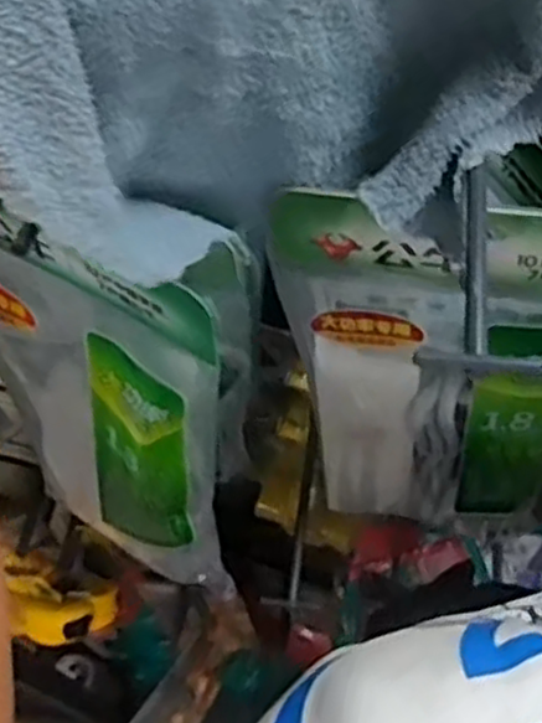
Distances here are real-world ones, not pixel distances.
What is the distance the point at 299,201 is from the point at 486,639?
178mm

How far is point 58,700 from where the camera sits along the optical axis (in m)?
1.189

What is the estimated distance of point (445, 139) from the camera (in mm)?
290

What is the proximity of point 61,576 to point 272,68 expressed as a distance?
0.516 metres

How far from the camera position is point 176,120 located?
11.16 inches

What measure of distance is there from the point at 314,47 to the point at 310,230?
0.085 meters

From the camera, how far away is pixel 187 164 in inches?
12.13

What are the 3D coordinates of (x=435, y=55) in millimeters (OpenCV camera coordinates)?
(64, -119, 310)

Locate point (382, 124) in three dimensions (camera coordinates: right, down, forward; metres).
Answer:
(0.046, -0.098, 0.335)

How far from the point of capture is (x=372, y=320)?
389mm

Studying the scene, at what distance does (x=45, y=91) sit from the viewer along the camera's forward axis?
0.717ft

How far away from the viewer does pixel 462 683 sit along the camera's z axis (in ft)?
0.999

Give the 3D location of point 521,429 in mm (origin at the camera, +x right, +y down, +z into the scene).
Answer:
(129, 33, 437)

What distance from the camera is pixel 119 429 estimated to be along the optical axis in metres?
0.425

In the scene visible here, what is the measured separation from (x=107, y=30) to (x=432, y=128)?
127 millimetres

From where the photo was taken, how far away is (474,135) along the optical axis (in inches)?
11.33

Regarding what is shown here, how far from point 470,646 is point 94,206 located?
207 millimetres
